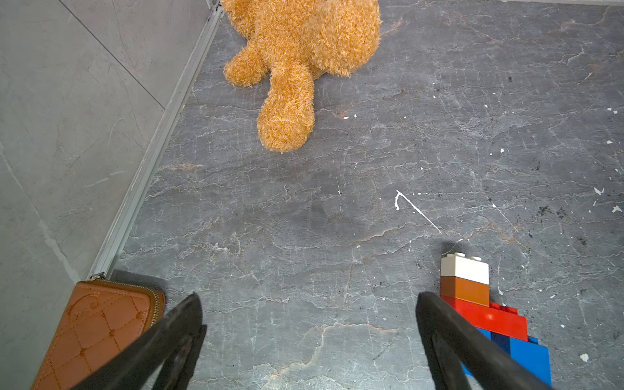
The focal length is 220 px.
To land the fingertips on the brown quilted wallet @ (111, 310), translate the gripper two hundred fifteen millimetres left, one hundred twenty-nine millimetres down and ninety-one millimetres forward.
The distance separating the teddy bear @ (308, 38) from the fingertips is two hundred fifty-seven millimetres.
